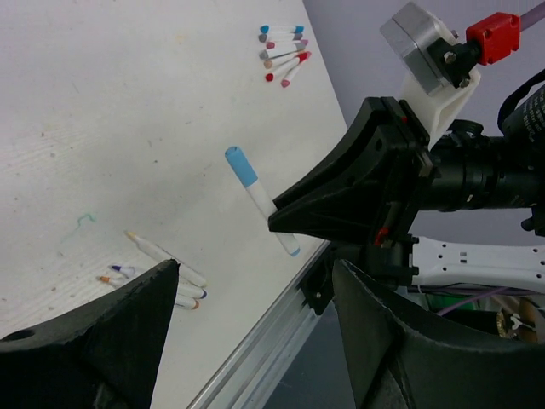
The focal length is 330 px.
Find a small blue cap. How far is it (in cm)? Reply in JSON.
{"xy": [243, 169], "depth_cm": 24.1}
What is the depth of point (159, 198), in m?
0.365
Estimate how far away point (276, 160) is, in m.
0.527
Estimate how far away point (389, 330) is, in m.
0.079
